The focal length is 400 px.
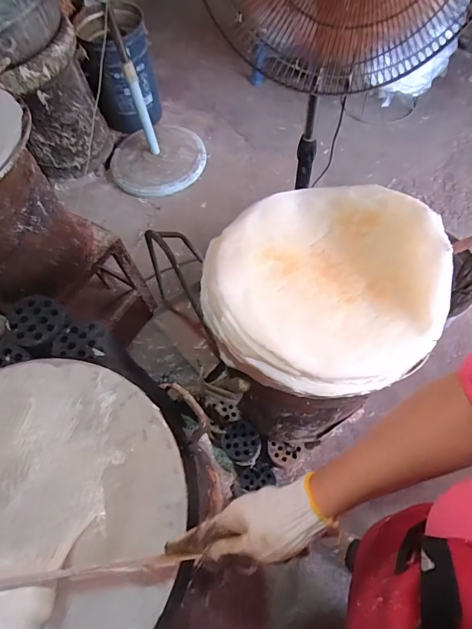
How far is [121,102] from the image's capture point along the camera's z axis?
6.748 feet

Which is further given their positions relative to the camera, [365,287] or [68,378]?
[365,287]

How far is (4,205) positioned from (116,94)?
1491 millimetres

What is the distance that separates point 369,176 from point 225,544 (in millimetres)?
1759

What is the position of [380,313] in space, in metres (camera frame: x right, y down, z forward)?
(0.226, -0.002, 0.621)

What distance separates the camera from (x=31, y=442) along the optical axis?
50.6 centimetres

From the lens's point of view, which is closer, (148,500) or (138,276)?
(148,500)

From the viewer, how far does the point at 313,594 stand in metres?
1.08

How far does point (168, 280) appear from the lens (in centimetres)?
156.7

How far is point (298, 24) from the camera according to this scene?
24.55 inches

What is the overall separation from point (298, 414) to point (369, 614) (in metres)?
0.33

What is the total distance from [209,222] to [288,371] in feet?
4.23

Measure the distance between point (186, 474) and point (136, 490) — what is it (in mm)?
62

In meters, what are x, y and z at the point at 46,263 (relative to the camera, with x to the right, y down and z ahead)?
(-0.464, -0.124, 0.970)

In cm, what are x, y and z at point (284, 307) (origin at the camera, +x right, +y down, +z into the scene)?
(7.5, -1.0, 60.9)

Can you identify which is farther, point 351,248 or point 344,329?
point 351,248

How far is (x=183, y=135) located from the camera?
6.843ft

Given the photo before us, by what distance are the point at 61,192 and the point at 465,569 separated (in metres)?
2.13

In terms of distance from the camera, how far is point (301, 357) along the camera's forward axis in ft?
1.91

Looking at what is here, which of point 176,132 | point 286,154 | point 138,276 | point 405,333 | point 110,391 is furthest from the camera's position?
point 176,132

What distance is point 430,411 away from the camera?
1.205 feet

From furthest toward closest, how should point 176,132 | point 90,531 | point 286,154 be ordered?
1. point 176,132
2. point 286,154
3. point 90,531

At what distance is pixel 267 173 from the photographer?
5.967ft
